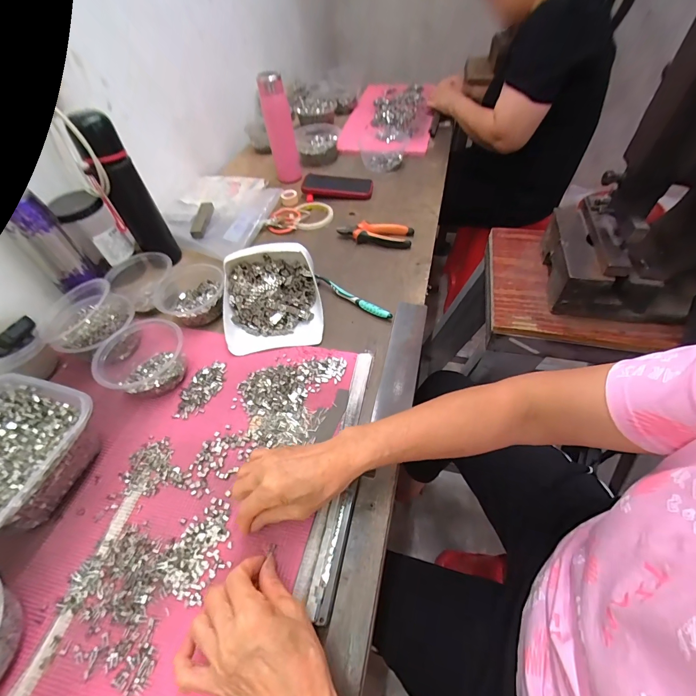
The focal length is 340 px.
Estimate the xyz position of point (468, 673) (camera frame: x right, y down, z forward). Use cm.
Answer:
(15.6, 42.4, 44.3)

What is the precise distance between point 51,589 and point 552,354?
740 millimetres

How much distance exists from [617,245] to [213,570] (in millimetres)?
727

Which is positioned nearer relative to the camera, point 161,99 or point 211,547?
point 211,547

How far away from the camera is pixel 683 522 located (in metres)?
0.23

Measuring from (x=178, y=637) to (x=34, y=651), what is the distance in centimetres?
13.6

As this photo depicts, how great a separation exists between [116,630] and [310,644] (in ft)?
0.65

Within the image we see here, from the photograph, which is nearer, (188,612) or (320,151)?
(188,612)

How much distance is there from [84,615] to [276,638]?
0.710ft

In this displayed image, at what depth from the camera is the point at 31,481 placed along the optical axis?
0.35 m

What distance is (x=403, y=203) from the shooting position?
799 millimetres

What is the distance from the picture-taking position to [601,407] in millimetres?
313

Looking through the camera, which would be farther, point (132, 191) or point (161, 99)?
point (161, 99)

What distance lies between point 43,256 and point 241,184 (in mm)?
448

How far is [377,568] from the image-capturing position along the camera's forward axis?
34.6cm

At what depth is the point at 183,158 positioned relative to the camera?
84.8 centimetres

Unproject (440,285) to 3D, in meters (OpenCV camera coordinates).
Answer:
(0.436, -0.294, 1.597)

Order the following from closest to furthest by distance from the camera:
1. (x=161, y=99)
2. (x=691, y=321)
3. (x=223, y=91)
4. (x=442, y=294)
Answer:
(x=691, y=321) → (x=161, y=99) → (x=223, y=91) → (x=442, y=294)

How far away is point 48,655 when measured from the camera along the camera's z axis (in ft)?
1.03

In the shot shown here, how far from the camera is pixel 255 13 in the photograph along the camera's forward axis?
0.97m

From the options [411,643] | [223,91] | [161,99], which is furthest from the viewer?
[223,91]

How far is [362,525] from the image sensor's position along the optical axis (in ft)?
1.22

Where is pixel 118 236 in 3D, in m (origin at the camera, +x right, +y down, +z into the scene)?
(-0.415, -0.200, 0.615)
